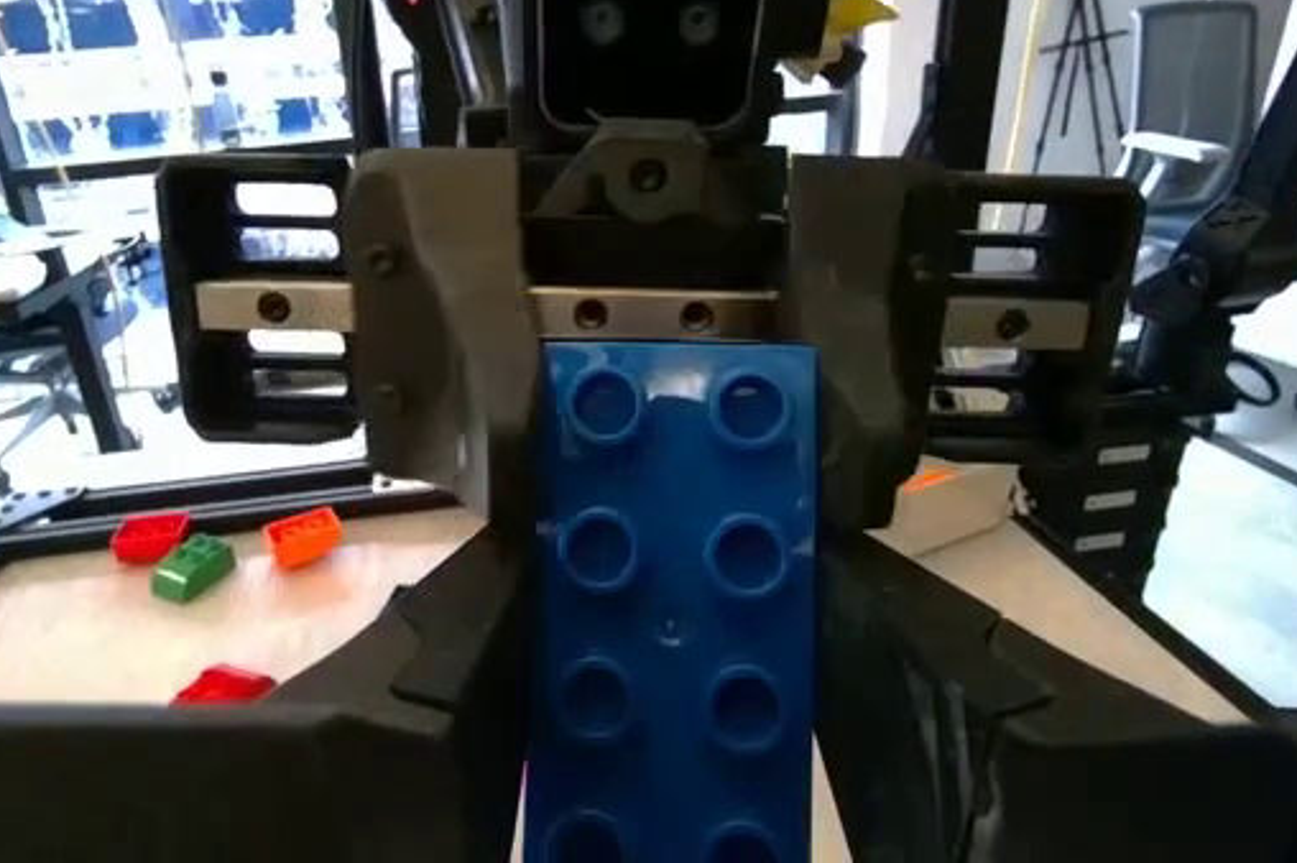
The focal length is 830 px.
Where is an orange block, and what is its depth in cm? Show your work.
Pixel: (305, 534)
Edge pixels: (272, 549), (340, 526)
Size in the image = √((340 − 272)² + (549 − 526)²) = 72 px
Actual size ≈ 4.7 cm
Distance from the camera = focal length × actual size ÷ size in the image = 830 × 4.7 ÷ 72 = 54.2 cm
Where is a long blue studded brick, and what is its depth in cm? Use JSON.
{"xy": [677, 437], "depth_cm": 9.0}
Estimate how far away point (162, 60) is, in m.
2.96
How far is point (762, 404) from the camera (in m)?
0.09
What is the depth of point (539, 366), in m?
0.10
